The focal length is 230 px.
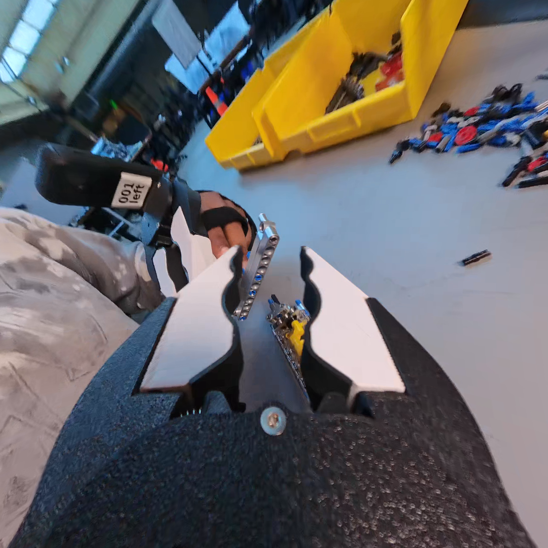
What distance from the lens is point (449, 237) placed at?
18.8cm

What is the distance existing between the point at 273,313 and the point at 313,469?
168 mm

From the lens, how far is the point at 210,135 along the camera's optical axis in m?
0.543

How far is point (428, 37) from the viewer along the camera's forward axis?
0.257 m

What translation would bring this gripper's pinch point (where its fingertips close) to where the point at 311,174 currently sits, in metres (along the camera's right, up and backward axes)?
(0.061, 0.146, -0.217)

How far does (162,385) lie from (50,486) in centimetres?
2.5

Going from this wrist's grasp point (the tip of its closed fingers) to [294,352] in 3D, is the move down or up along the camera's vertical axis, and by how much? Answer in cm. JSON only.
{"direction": "down", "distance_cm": 8.2}

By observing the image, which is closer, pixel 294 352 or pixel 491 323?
pixel 491 323

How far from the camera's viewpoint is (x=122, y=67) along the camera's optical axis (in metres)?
4.773

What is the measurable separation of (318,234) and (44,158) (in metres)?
0.255

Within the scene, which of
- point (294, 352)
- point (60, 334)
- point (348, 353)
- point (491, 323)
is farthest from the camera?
point (60, 334)

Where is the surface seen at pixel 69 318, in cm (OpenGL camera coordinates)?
(-24.8, -5.4, -27.9)

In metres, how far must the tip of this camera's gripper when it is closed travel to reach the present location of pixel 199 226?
0.075

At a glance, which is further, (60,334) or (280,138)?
(280,138)

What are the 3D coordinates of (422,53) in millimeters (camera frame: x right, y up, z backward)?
(166, 246, -256)

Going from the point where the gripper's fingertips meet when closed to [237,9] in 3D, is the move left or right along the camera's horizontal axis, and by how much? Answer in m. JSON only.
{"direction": "left", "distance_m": 0.324}

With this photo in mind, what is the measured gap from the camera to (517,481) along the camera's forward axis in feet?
0.364

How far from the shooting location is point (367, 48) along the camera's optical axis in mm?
451

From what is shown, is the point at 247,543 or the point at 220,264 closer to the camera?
the point at 247,543

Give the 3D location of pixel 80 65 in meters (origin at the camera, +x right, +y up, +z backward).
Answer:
(-3.845, 4.146, -4.572)

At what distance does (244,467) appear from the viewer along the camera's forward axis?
4.5 cm

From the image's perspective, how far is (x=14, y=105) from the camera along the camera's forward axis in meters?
4.400

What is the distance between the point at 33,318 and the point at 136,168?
202 mm

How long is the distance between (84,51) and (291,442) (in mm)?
7246

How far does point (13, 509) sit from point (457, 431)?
0.999 feet

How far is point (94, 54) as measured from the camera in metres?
4.535

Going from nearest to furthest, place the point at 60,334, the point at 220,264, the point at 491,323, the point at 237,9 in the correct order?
1. the point at 220,264
2. the point at 491,323
3. the point at 60,334
4. the point at 237,9
